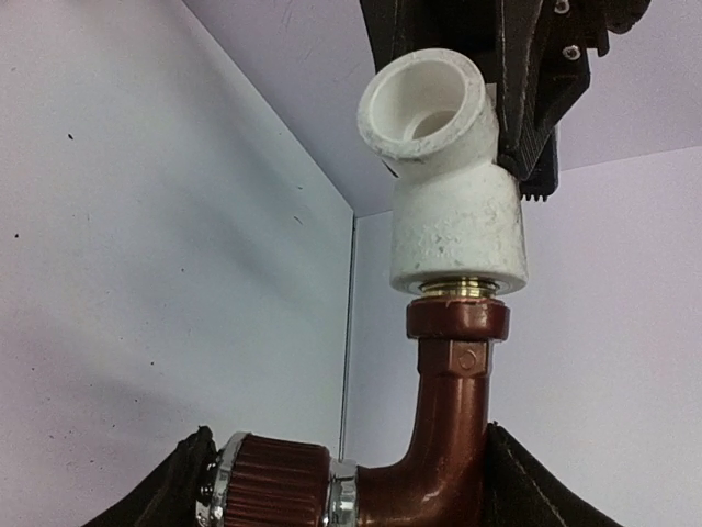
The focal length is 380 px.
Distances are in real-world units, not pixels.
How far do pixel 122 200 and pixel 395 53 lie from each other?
0.31m

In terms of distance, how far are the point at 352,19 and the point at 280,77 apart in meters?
0.15

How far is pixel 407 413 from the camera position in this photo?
0.60 m

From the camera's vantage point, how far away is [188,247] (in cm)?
38.4

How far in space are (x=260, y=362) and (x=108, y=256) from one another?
23.5cm

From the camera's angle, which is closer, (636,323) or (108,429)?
(108,429)

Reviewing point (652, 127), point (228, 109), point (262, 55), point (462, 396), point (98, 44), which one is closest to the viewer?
point (462, 396)

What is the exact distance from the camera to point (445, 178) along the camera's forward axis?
0.09 metres

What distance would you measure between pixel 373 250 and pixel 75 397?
25.48 inches

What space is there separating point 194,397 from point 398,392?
385mm

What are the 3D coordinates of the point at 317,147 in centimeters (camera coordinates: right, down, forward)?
(-4.8, -21.8, 68.7)

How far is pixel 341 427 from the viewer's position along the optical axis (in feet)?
2.02

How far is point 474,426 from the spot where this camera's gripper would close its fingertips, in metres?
0.04

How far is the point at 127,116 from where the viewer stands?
328 mm

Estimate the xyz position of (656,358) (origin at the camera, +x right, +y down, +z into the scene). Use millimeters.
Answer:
(506, 152, 452)

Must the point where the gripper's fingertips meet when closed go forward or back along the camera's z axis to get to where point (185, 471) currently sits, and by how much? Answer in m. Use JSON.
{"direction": "back", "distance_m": 0.021}

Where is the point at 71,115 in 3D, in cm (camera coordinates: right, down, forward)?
(-24.8, -13.6, 26.6)

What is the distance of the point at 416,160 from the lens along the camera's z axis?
3.23 inches

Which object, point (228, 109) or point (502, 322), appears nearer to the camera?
point (502, 322)

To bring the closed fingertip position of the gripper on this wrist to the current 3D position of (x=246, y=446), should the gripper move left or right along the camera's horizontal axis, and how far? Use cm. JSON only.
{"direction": "left", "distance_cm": 2.5}

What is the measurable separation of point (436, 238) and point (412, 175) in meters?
0.02

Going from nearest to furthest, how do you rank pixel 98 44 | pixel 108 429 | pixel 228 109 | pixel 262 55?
pixel 108 429
pixel 98 44
pixel 228 109
pixel 262 55

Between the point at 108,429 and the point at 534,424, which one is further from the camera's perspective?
the point at 534,424

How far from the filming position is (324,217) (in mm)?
696

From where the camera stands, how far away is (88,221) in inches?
10.90

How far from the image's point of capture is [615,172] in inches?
25.02

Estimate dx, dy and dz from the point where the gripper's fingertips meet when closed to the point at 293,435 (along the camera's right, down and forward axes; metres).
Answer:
(-0.071, 0.184, 0.387)
